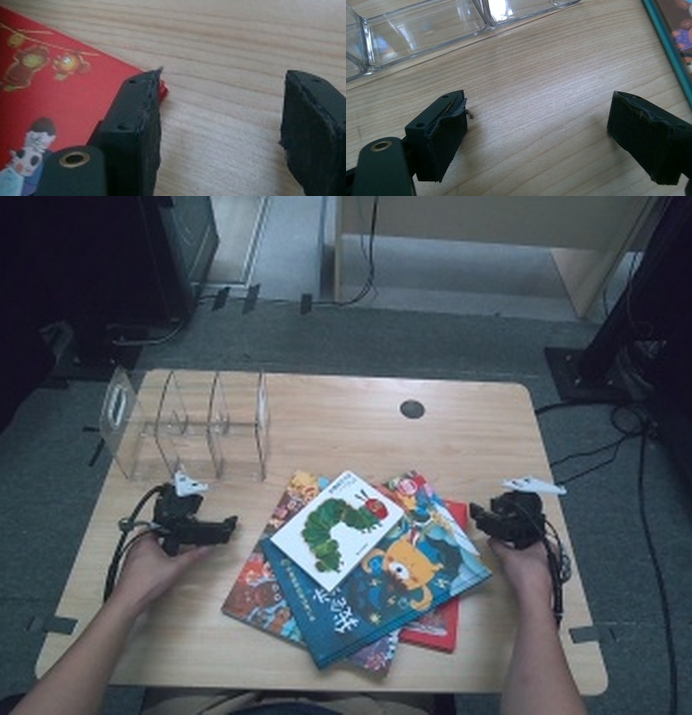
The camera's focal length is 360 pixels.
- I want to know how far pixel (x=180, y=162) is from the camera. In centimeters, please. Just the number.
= 11.6
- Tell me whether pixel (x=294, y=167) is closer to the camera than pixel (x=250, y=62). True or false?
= True.
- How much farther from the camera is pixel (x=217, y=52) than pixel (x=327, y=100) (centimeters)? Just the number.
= 5.5
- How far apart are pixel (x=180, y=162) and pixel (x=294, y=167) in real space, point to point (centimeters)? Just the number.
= 3.6
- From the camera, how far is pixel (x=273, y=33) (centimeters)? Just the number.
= 13.2
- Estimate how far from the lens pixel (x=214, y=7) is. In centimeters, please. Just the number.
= 14.1
